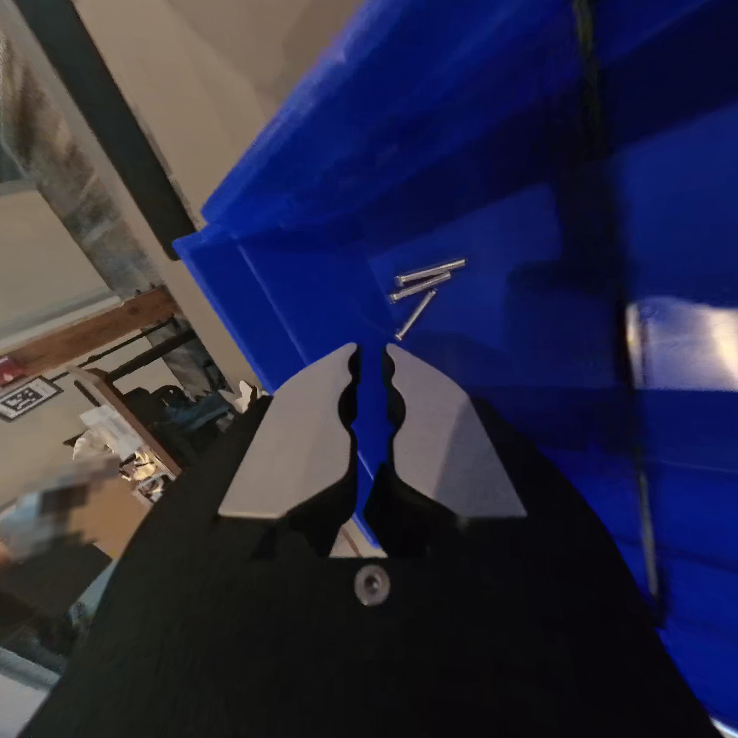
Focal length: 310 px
Tell me if the spot at pixel (x=202, y=444) is farther away than the spot at pixel (x=467, y=182).
(A) Yes
(B) No
=> A
Has the spot at pixel (x=223, y=233) got more than 70 mm of space between it and the camera?
(A) Yes
(B) No
=> A
Between the spot at pixel (x=469, y=165) and the spot at pixel (x=188, y=288), how much farther out is the latter?
(A) 131 mm
(B) 254 mm
=> B
Between the spot at pixel (x=600, y=1) and the spot at pixel (x=373, y=418), how far is it?
(A) 194 mm
(B) 351 mm
=> A
Kindly provide the distance between the spot at pixel (x=469, y=165) and the spot at pixel (x=223, y=233).
(A) 115 mm
(B) 31 mm
(C) 16 mm
(D) 59 mm
=> A
How far back from the lens is the spot at pixel (x=600, y=1)?
(A) 132 mm
(B) 91 mm
=> B
the camera and the spot at pixel (x=373, y=418) more than 100 mm apart?
(A) Yes
(B) No
=> A
